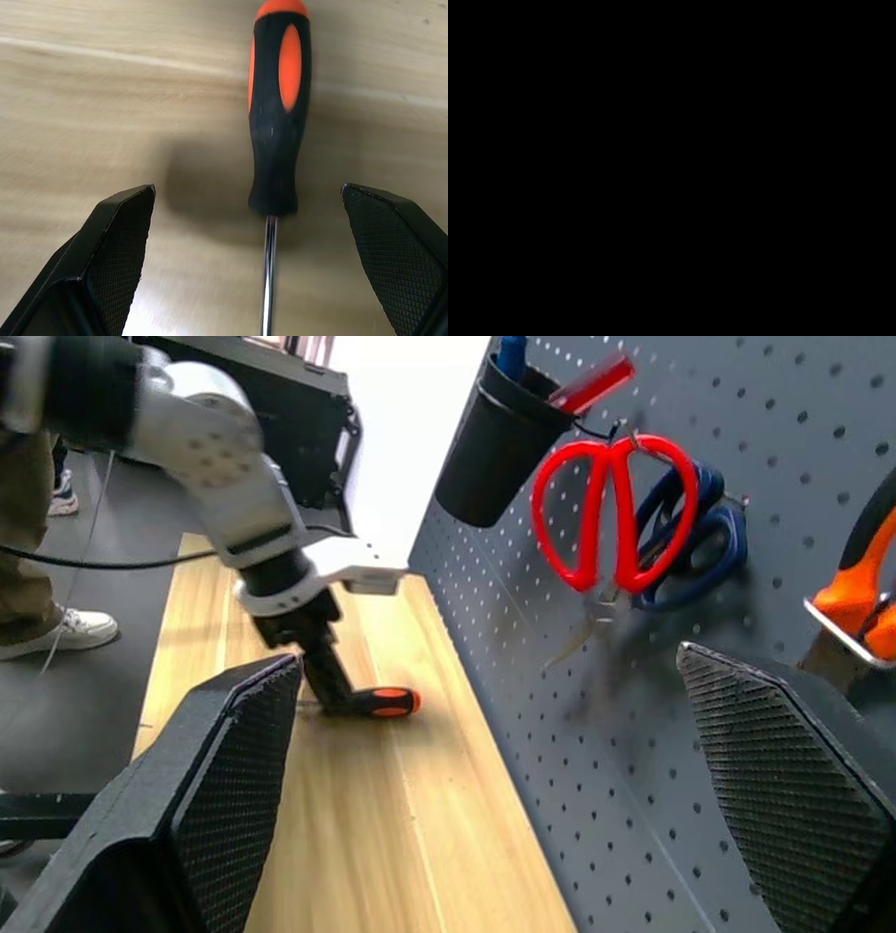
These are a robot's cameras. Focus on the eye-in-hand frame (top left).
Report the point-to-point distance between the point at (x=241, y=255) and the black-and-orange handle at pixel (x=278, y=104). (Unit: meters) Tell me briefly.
Approximately 0.062m.
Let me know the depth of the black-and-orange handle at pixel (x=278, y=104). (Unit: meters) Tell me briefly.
0.105m.
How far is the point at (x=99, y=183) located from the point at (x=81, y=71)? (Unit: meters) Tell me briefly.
About 0.051m, straight-line.
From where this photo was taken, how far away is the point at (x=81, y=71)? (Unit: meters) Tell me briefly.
Somewhere near 0.121m.
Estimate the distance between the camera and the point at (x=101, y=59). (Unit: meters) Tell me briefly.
I'd say 0.122m.
